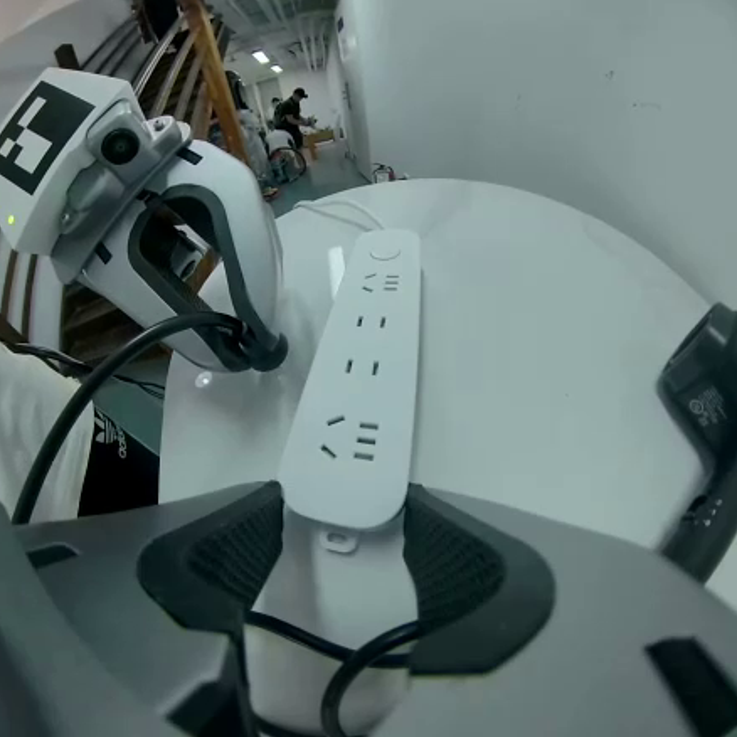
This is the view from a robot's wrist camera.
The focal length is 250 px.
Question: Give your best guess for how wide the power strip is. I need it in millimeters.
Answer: 48

